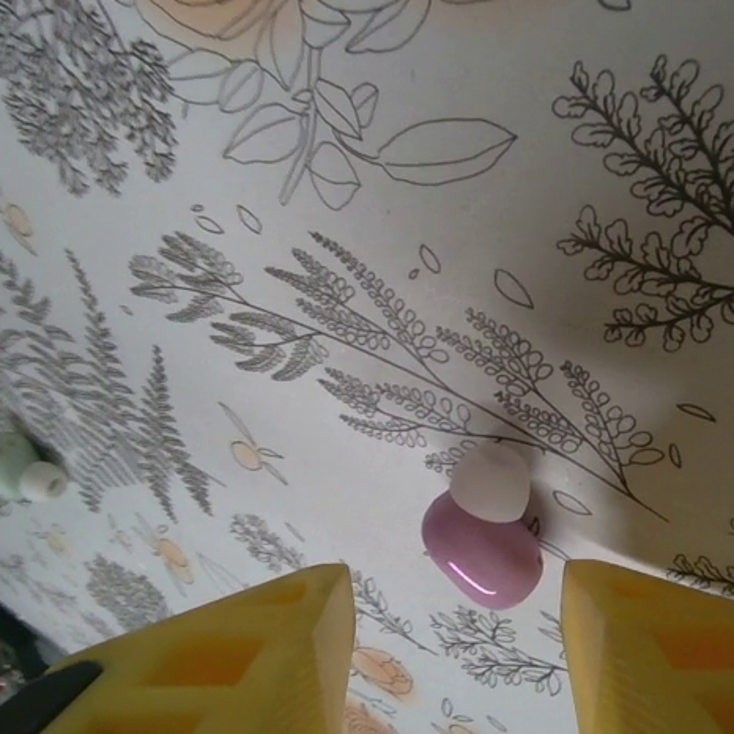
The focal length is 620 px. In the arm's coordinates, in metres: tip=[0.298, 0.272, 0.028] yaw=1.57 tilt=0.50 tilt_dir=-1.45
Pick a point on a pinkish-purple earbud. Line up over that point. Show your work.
Pinkish-purple earbud: at (482, 552)
Going straight down, the gripper lands at: (472, 568)
Offset right in the picture ≈ 0.001 m
Offset up in the picture ≈ 0.002 m
Picture right, in the arm's axes = (cos(yaw), sin(yaw)) = (cos(1.57), sin(1.57)) = (0.001, 1.000)
Picture up, in the arm's axes = (-sin(yaw), cos(yaw)) = (-1.000, 0.001)
Move = offset right · picture right + offset up · picture up = 0.001 · (0.001, 1.000) + 0.002 · (-1.000, 0.001) = (-0.002, 0.001) m
Target = tip + move = (0.298, 0.272) + (-0.002, 0.001) = (0.296, 0.273) m
Distance to move = √((-0.002)² + 0.001²) = 0.002 m
Lined up before moving (within 0.02 m)? 0.002 < 0.02, so yes
